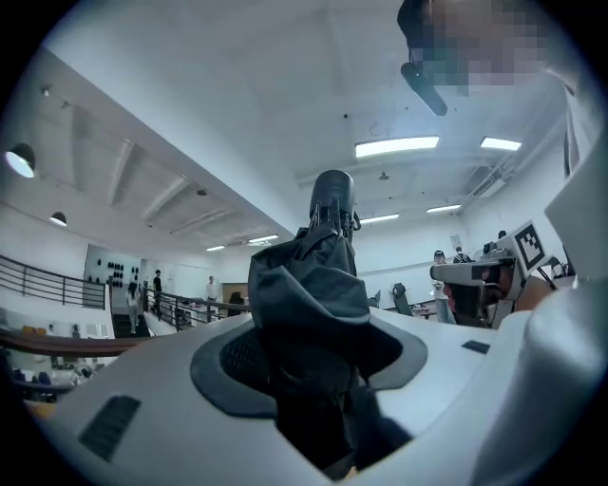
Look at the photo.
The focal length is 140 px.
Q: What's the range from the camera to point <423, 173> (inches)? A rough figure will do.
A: Roughly 112 in.
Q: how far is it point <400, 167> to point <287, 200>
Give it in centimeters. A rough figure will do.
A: Just about 267 cm.
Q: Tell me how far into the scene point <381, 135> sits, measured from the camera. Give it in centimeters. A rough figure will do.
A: I'd estimate 208 cm.
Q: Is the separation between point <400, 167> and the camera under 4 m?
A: Yes.
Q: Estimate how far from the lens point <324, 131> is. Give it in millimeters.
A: Point <324, 131> sits about 2097 mm away.
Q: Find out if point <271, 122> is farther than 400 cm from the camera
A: No.
